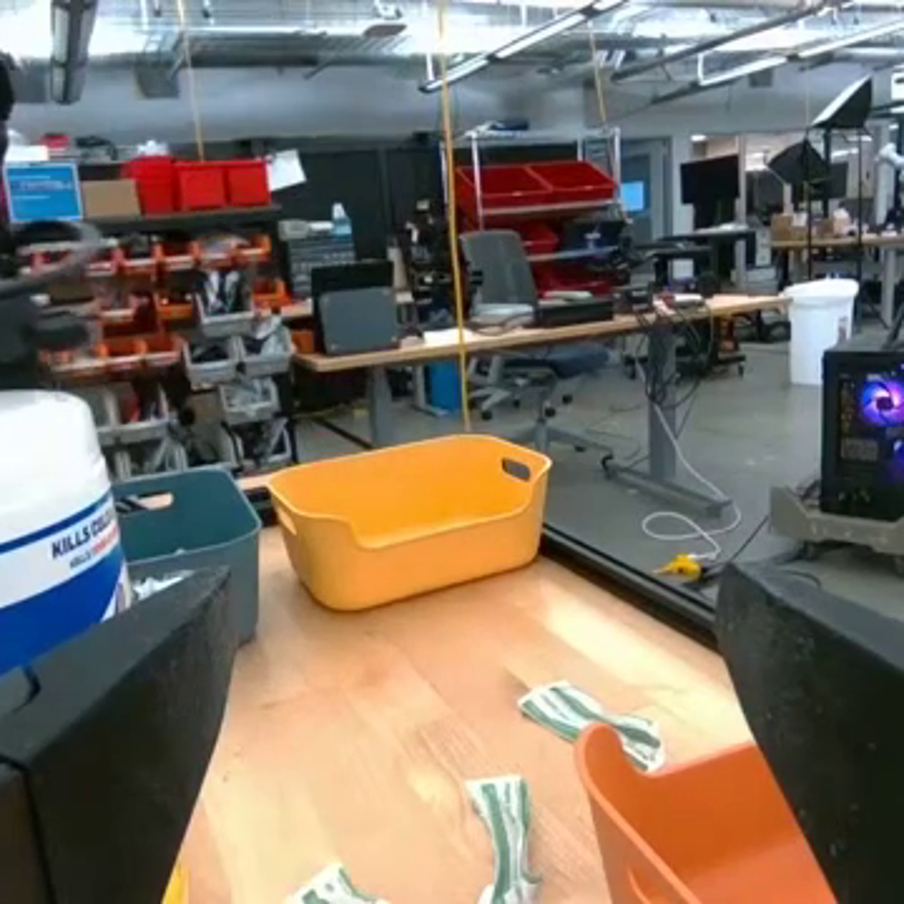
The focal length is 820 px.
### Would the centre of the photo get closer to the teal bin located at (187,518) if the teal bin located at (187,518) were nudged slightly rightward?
Yes

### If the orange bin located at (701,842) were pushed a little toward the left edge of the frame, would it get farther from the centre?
No

